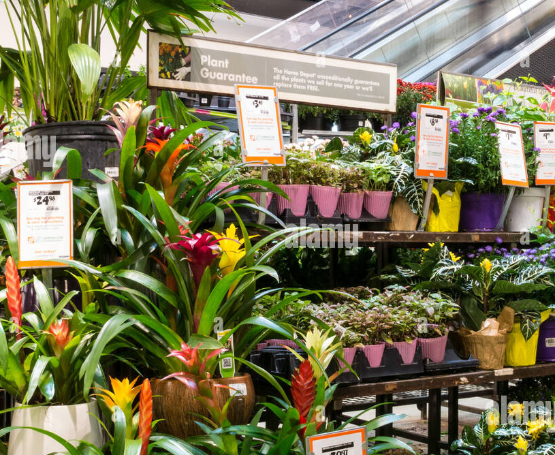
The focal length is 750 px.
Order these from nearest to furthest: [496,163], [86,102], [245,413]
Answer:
1. [245,413]
2. [86,102]
3. [496,163]

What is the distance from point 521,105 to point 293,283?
4.26 ft

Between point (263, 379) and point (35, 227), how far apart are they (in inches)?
31.3

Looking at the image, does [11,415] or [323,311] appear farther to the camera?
[323,311]

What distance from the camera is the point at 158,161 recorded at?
2178 millimetres

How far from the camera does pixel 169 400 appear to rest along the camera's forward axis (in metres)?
1.90

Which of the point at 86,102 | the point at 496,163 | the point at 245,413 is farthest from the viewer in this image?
the point at 496,163

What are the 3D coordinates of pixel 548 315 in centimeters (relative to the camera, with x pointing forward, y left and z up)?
(282, -104, -34)

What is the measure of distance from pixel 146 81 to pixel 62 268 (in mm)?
749

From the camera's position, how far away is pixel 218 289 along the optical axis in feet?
6.33

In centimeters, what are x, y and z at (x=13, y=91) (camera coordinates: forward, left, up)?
(273, 93, 48)

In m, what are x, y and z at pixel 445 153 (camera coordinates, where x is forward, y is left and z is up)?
(2.76, -0.62, 0.27)

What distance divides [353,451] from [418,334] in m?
0.80

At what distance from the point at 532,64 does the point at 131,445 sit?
6.65 meters

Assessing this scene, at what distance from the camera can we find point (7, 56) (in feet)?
8.31

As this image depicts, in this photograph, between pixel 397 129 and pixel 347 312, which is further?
pixel 397 129

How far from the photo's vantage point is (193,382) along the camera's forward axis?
5.87 ft

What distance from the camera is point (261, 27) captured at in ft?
33.6

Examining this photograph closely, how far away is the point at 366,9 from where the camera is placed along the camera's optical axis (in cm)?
839

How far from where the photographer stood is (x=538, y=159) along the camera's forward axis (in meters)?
2.98

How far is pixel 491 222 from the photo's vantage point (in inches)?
116

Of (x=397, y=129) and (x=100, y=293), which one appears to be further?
(x=397, y=129)

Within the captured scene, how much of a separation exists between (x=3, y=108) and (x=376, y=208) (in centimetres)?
146
